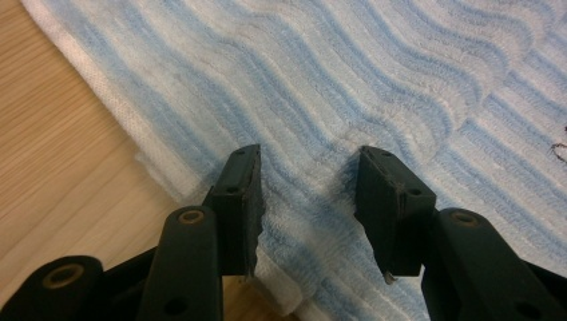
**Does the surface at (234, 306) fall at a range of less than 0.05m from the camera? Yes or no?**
no

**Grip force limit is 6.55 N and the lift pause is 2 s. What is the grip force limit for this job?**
6.55 N

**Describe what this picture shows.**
Two black gripper fingers are positioned over a blue and white striped cloth lying on a light wooden surface.

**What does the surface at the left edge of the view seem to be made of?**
It seems to be made of light brown wood.

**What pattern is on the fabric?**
Stripes

